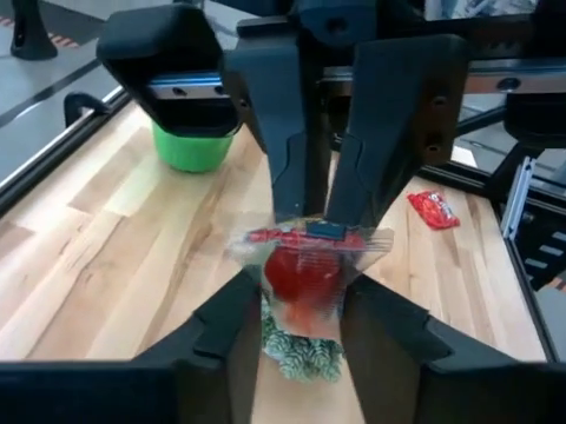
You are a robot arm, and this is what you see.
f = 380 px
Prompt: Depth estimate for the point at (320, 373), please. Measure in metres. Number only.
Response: 0.341

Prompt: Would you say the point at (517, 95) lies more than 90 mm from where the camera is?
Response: Yep.

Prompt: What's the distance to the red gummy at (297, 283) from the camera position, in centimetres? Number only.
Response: 9.8

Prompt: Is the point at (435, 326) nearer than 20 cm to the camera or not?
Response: Yep.

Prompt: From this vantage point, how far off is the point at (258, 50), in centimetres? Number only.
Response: 12.0

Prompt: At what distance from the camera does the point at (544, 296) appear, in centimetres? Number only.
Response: 197.9

